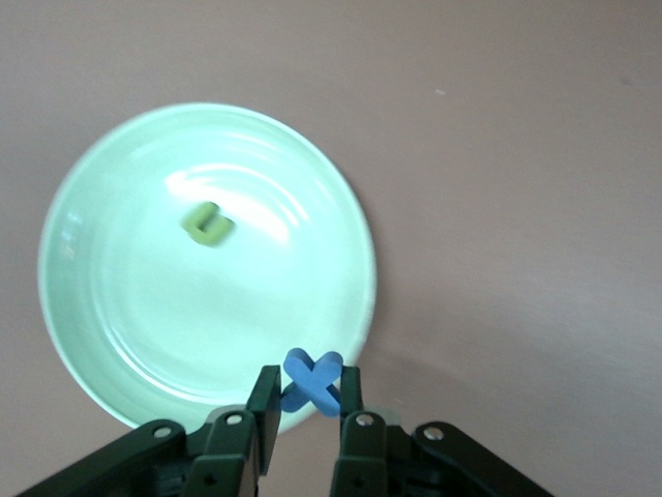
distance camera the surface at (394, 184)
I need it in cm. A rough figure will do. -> About 25 centimetres
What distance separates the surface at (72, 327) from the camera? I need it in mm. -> About 246 millimetres
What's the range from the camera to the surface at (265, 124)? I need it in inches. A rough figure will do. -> About 9 inches
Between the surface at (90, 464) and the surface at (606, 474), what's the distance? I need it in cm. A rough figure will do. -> About 28 centimetres
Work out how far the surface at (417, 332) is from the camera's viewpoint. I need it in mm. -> About 248 millimetres
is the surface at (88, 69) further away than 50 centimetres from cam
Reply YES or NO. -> NO
